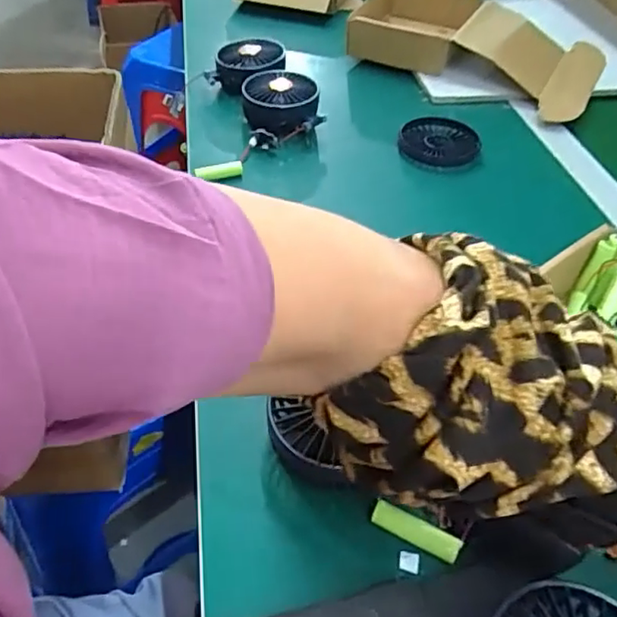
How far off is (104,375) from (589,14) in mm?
1051

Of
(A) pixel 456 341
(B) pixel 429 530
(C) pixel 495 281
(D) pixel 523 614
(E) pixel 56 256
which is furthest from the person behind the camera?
(B) pixel 429 530

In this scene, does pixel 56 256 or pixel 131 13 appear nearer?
pixel 56 256

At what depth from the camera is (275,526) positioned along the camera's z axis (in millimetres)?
382

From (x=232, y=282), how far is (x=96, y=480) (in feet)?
1.472

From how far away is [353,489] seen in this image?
1.205 ft

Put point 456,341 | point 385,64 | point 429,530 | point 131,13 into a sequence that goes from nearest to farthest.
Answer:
point 456,341 → point 429,530 → point 385,64 → point 131,13

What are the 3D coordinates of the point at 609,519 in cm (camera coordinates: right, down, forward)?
(11.9, 8.3, 25.3)

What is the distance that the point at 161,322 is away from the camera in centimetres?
18.0

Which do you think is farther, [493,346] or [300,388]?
[300,388]

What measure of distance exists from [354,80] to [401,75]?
2.45 inches

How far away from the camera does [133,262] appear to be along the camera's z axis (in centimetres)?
16.9

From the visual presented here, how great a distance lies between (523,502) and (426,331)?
7.7cm

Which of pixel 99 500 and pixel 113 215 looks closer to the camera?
pixel 113 215

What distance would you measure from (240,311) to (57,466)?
0.415 metres

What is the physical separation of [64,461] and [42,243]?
424mm

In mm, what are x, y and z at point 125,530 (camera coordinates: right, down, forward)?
(-331, 395, 1059)

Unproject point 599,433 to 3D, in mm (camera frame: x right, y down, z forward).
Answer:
(109, 46, 234)

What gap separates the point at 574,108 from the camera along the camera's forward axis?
29.82 inches

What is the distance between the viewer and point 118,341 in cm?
17.7

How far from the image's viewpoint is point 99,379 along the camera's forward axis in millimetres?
183

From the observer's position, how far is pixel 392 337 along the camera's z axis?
8.71 inches

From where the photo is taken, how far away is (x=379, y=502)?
363mm
